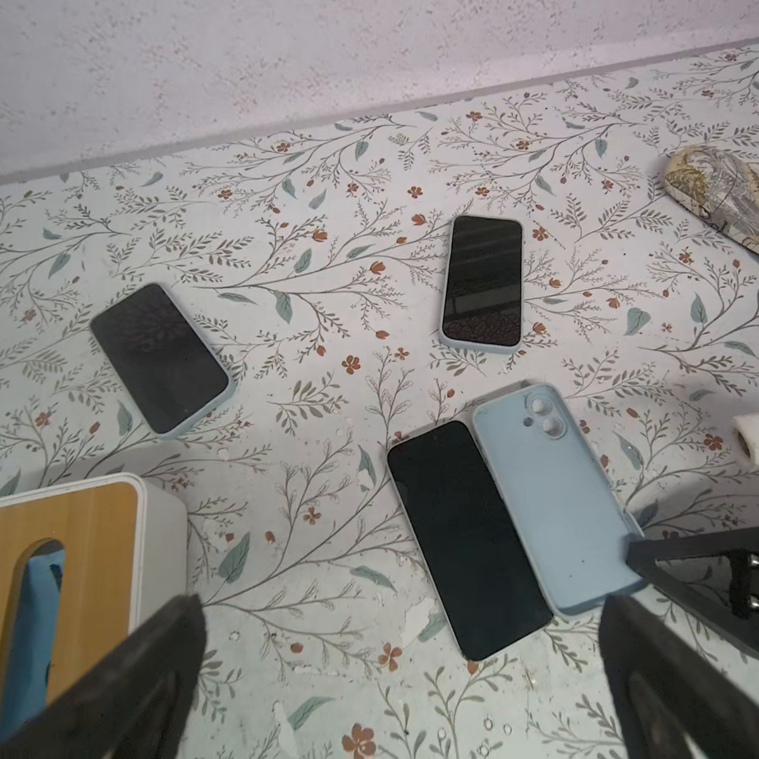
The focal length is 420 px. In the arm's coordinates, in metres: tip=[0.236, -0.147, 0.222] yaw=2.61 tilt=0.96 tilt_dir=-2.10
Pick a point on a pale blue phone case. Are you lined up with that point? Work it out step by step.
Pale blue phone case: at (574, 525)
Spot straight below the gripper: (411, 617)
Offset right in the image ≈ 0.117 m
Offset up in the image ≈ 0.054 m
Image right, in the arm's axes = (cos(yaw), sin(yaw)) = (cos(2.61), sin(2.61)) = (-0.862, 0.507)
Image up, in the arm's axes = (-sin(yaw), cos(yaw)) = (-0.507, -0.862)
Move = offset right * image right + offset up * image up = 0.117 * (-0.862, 0.507) + 0.054 * (-0.507, -0.862) = (-0.128, 0.013) m
Goal = tip + move = (0.236, -0.147) + (-0.128, 0.013) = (0.108, -0.134) m
Length of the move = sqrt((-0.128)^2 + 0.013^2) = 0.129 m
Lined up (within 0.02 m)? 0.129 >= 0.02, so no
